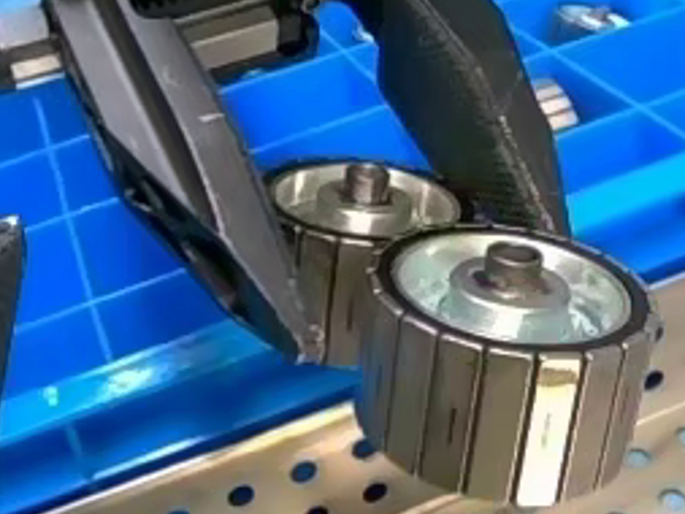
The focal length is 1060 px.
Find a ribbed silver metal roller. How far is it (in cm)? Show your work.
Location: (507, 336)
Edges: (364, 344), (643, 386)
Size in pixels = √((643 − 364)² + (386 − 344)²) = 282 px
Real size ≈ 3.3 cm
Distance from the camera = focal length × real size ÷ size in pixels = 1060 × 3.3 ÷ 282 = 12.4 cm
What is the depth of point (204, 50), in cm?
19.2
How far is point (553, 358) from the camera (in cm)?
11.5
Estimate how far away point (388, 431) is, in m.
0.13
